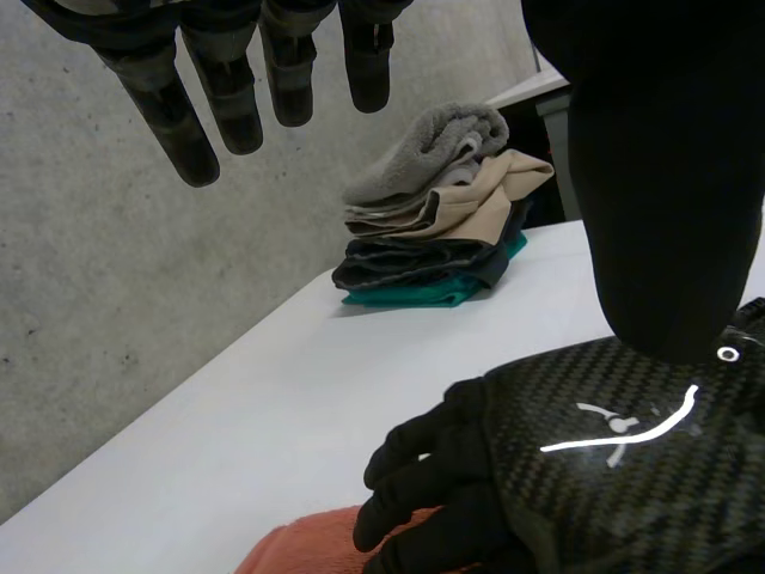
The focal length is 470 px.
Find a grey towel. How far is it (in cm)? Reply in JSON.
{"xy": [428, 148], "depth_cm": 52.9}
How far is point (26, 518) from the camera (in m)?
0.502
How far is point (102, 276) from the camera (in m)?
0.624
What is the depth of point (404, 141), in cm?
52.6
